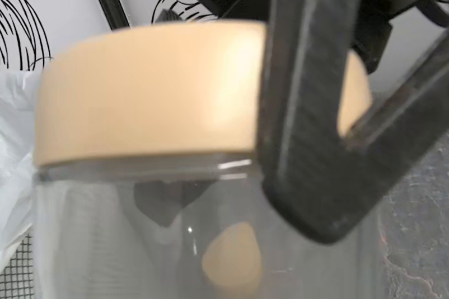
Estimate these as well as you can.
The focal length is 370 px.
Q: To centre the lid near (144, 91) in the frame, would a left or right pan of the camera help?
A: Left.
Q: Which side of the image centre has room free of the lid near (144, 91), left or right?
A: Right.
